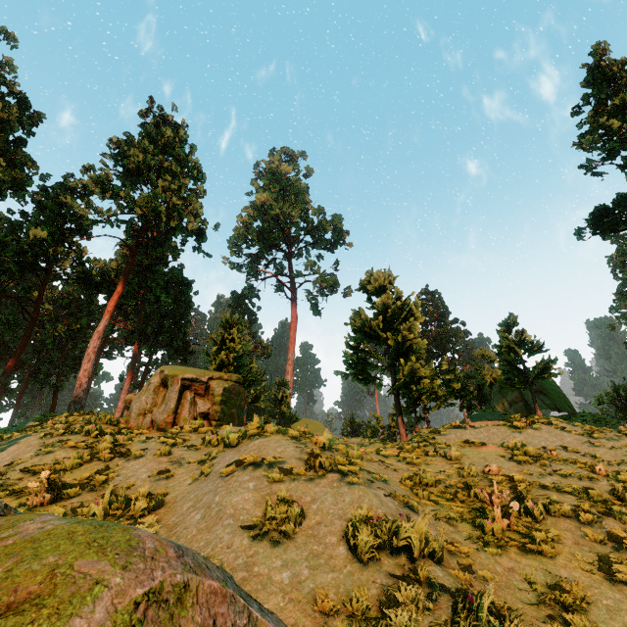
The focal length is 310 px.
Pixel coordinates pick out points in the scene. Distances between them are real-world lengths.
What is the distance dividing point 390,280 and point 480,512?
13984mm

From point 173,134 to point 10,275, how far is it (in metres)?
21.6

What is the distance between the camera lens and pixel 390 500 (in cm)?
588

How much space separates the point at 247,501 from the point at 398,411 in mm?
12804

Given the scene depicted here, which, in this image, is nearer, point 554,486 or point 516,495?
point 516,495

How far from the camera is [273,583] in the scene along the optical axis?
4043mm

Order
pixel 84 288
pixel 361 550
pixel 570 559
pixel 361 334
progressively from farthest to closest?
1. pixel 84 288
2. pixel 361 334
3. pixel 570 559
4. pixel 361 550

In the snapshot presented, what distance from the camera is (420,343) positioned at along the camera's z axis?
1672cm

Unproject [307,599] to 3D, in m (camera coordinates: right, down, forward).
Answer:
(-0.08, 3.51, 3.86)

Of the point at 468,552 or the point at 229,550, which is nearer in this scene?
the point at 229,550

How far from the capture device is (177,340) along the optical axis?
125 feet

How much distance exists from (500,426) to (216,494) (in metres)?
12.9

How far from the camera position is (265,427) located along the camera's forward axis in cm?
869

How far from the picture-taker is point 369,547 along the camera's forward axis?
4387 mm

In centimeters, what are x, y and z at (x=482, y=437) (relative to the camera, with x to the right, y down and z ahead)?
(695, 510, 1290)

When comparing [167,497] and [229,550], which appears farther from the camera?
[167,497]

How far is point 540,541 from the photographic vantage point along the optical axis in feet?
17.9

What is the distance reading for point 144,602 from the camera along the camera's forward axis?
1.51 metres

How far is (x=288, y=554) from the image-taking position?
4496mm

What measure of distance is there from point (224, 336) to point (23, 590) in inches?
554

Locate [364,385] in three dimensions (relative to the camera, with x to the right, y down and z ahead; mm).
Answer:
(3092, 4328, 18844)

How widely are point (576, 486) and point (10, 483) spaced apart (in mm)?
13903

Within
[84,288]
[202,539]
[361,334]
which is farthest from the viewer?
[84,288]
